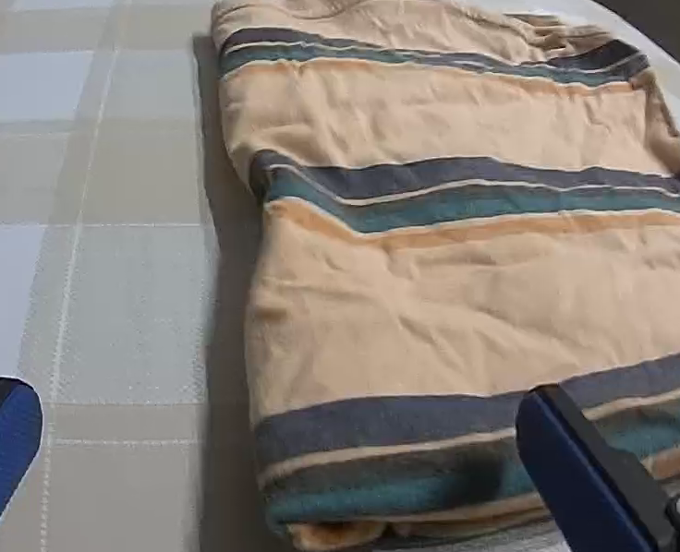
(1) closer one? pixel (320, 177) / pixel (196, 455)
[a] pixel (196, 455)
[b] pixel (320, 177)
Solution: [a]
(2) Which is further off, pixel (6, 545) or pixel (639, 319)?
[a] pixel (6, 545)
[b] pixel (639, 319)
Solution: [b]
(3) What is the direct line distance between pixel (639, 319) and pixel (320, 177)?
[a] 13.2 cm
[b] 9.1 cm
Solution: [a]
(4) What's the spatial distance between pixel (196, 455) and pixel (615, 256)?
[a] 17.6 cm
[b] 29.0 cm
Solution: [a]
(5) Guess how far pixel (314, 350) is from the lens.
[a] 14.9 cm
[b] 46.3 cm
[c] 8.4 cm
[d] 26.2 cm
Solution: [a]
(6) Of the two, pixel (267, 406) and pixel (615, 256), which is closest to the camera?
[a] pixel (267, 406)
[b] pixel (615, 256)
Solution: [a]
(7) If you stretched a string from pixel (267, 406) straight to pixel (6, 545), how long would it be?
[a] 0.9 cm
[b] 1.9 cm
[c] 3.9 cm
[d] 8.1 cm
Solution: [d]
